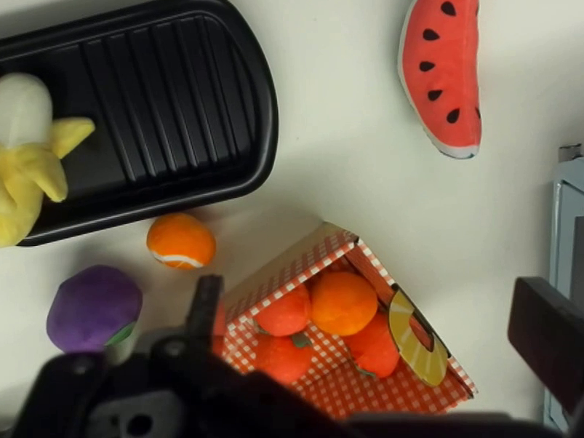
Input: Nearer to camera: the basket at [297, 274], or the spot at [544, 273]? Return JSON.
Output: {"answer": "basket at [297, 274]"}
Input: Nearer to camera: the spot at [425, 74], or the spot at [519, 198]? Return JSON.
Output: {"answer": "spot at [425, 74]"}
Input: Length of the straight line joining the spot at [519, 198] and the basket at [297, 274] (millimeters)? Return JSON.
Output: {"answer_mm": 230}
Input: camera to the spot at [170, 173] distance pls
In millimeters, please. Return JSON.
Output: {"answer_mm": 434}
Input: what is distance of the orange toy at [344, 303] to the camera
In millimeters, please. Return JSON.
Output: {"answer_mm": 448}
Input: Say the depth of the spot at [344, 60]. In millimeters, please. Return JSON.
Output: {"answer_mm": 419}
